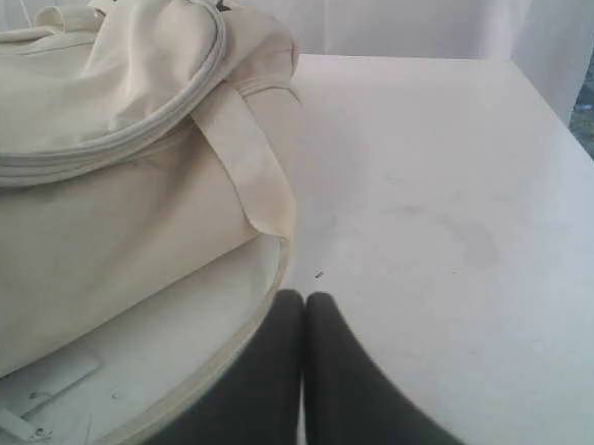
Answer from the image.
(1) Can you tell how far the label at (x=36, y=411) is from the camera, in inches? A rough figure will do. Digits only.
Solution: 11
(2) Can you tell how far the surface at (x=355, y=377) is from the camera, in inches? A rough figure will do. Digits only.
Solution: 3
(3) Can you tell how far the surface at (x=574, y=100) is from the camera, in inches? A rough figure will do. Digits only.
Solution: 31
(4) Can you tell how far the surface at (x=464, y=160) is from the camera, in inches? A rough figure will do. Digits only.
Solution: 19
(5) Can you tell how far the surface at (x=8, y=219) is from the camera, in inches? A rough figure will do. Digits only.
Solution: 11
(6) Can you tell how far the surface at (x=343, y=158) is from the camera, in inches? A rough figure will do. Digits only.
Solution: 19
